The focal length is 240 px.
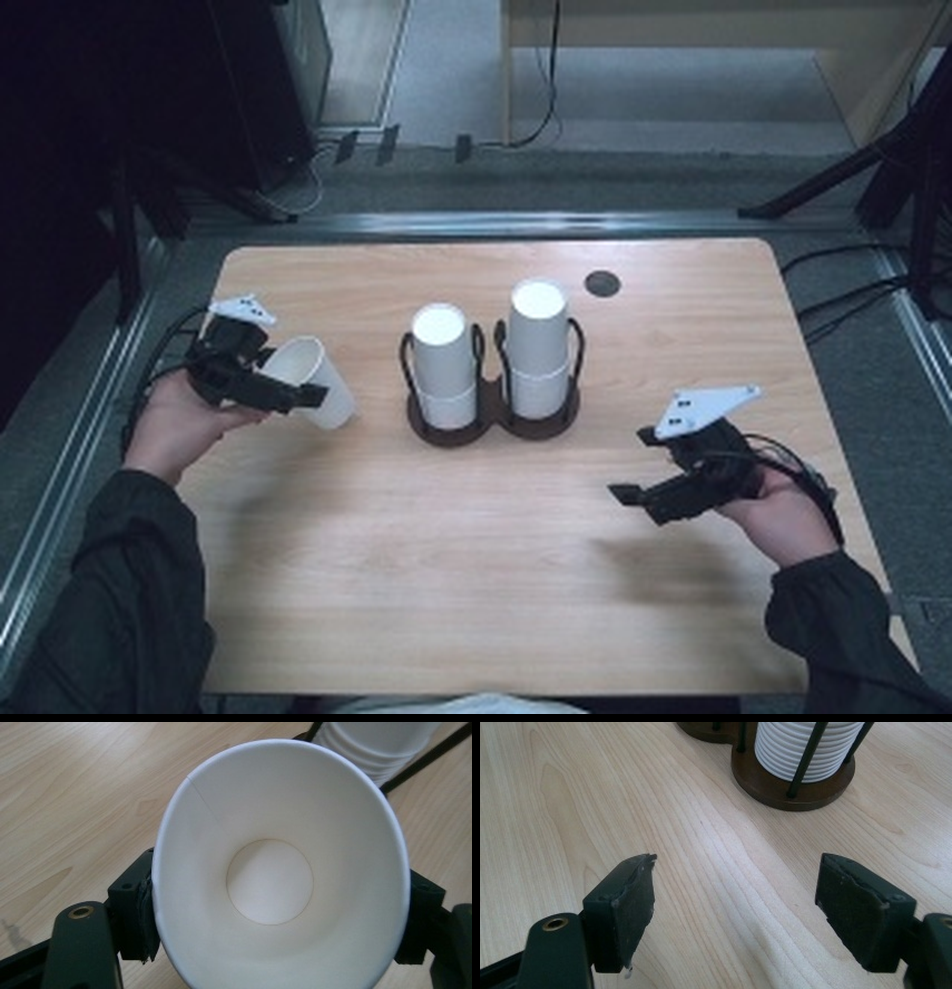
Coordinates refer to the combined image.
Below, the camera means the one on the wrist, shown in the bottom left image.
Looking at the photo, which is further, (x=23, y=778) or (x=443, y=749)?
(x=23, y=778)

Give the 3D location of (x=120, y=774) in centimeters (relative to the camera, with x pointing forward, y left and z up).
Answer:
(21.3, 10.2, 7.2)

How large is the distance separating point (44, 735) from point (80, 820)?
0.310 ft

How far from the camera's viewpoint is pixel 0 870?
17.5 cm

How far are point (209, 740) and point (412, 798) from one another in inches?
8.35

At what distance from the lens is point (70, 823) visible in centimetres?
19.2

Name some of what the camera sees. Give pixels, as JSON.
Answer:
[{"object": "cup", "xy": [279, 877]}]

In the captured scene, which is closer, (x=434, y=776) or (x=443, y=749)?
(x=443, y=749)

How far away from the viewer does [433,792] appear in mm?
249

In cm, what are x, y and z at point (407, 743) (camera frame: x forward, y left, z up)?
(14.7, -10.6, 6.9)

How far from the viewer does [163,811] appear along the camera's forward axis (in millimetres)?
205

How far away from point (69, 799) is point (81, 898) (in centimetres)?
8.6

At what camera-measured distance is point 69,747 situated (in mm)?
216

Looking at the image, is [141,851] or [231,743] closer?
[141,851]

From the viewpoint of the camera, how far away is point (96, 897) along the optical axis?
17.6 centimetres

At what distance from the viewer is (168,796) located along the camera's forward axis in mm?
211

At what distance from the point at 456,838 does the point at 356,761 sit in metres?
0.156

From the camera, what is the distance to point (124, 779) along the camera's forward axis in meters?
0.212
